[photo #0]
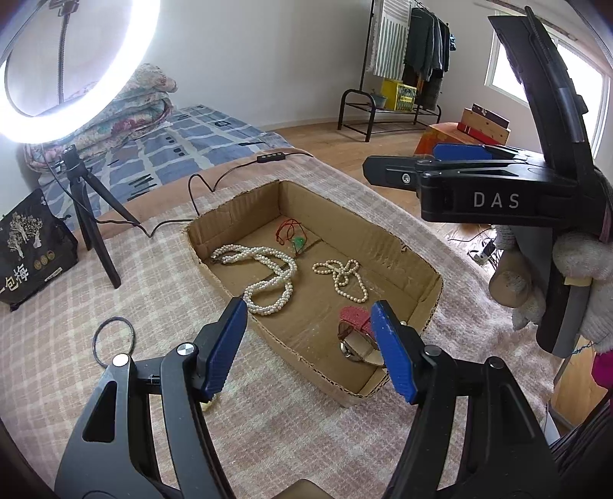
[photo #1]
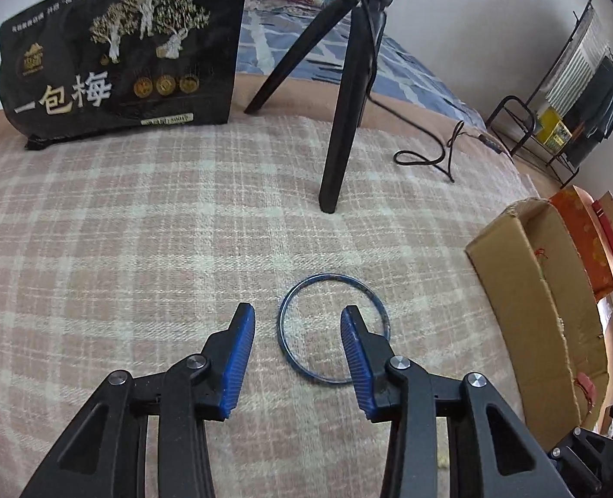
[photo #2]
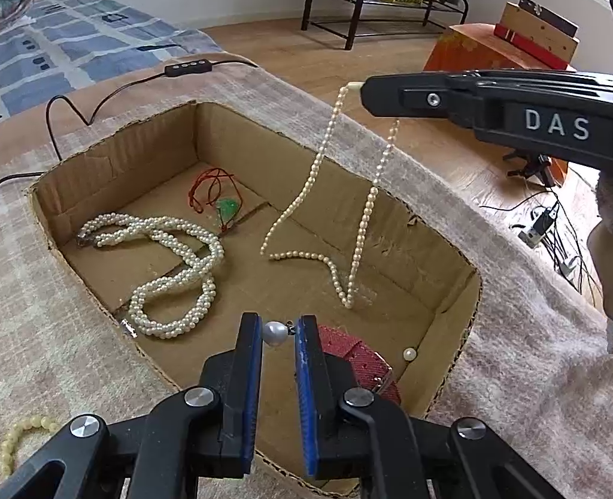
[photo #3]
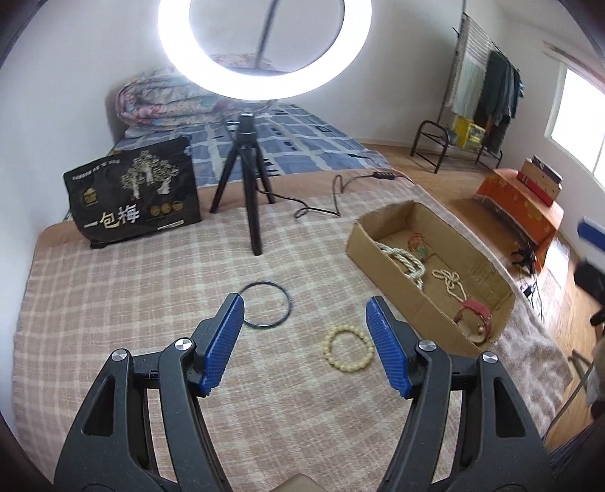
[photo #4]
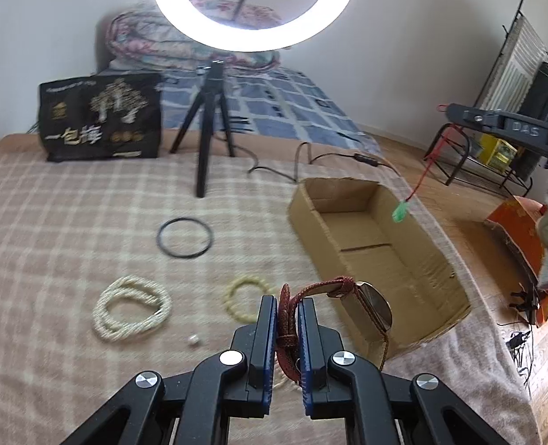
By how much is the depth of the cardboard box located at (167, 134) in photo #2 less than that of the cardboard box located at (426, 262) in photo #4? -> 8.4 cm
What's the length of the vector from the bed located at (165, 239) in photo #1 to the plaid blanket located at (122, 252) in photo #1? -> 3.0 cm
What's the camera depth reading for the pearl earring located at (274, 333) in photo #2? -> 11.9 cm
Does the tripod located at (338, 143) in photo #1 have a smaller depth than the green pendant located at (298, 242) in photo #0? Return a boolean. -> true
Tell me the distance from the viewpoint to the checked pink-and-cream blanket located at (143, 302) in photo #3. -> 24.6 cm
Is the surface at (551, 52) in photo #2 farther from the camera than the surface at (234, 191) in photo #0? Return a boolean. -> true
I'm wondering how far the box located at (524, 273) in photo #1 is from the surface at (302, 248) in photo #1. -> 17.6 cm
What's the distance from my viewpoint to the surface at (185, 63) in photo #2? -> 45.1 cm
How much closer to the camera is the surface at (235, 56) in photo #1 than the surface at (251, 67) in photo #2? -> 33.1 cm
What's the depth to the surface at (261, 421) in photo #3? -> 17.4 cm
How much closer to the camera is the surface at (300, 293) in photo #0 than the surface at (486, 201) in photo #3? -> 104.8 cm
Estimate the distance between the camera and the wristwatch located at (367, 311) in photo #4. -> 13.5 cm
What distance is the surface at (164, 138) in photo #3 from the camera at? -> 72.2 cm
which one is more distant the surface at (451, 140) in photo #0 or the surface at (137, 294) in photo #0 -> the surface at (451, 140) in photo #0
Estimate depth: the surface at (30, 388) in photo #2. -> 16.6 cm
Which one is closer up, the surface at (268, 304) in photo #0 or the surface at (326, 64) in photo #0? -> the surface at (268, 304) in photo #0
